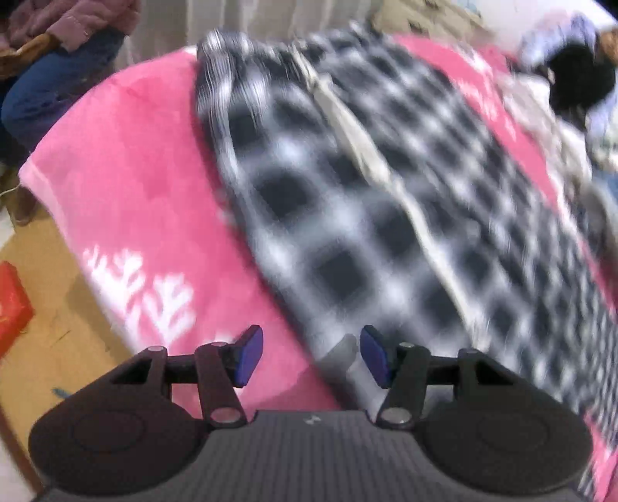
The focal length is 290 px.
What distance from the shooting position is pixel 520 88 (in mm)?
416

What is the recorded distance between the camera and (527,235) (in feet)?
0.942

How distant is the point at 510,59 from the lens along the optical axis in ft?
2.662

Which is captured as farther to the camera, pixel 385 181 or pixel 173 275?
pixel 385 181

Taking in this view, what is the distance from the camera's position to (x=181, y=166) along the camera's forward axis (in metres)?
0.171

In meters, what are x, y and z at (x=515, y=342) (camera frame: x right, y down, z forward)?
(0.193, 0.077, 0.213)

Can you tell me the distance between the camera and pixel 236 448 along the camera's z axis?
48mm

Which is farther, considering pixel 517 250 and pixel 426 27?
pixel 426 27

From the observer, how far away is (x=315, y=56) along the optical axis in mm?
257

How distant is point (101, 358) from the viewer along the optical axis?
64.7 cm

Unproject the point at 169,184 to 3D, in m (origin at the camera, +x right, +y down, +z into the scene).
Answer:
(-0.090, -0.049, 0.165)

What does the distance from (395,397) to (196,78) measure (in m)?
0.265

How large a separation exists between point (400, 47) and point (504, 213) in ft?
0.857

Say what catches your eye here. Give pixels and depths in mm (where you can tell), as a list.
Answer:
- black-and-white checked garment (386, 216)
- pale strip (348, 127): 227 mm
- tan floor (42, 347)
- pink blanket (127, 185): 154 mm
- red box (12, 305)

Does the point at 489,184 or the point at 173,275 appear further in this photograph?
the point at 489,184

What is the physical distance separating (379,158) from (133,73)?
9.34 inches

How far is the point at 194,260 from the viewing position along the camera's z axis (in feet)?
0.519

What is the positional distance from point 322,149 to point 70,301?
908 mm
